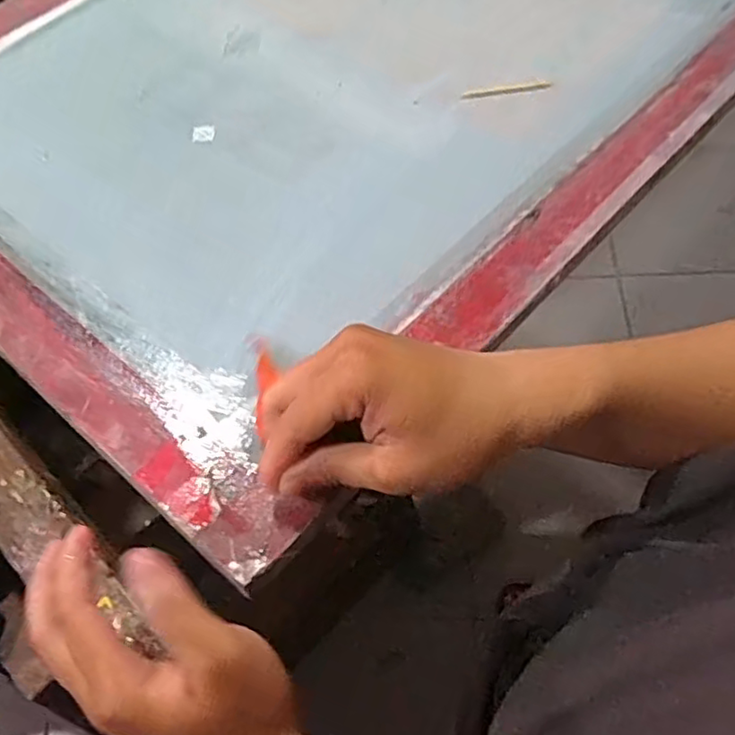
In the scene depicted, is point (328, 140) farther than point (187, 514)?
Yes

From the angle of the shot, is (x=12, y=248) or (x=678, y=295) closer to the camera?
(x=12, y=248)

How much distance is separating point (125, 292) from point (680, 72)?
388 mm

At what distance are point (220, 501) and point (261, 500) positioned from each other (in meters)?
0.019

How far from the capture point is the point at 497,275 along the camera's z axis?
1.212ft

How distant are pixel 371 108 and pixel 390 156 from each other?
4.7 centimetres

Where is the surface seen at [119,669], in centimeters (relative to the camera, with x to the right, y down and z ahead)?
(-9.1, 11.0, 21.5)

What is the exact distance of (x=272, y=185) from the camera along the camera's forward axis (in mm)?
413

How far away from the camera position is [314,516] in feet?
0.934

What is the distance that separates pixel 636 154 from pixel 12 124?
0.395 m

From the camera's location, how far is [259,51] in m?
0.489

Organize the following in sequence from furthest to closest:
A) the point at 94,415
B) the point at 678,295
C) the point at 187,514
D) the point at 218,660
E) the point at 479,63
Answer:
the point at 678,295
the point at 479,63
the point at 94,415
the point at 187,514
the point at 218,660

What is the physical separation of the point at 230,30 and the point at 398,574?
409 mm

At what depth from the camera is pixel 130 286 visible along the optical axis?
360 millimetres

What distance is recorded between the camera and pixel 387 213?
0.403 meters

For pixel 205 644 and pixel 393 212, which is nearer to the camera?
pixel 205 644

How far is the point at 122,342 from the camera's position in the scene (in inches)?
13.18

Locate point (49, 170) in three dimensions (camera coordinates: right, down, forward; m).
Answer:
(-0.201, -0.121, 0.407)

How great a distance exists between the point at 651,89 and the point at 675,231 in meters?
1.494

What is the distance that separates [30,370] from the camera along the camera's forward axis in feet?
1.060

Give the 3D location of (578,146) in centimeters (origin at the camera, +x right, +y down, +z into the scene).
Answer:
(12.7, -13.1, 42.9)

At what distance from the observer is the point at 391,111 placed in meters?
0.448

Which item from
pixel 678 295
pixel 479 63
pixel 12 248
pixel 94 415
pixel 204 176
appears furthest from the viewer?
pixel 678 295
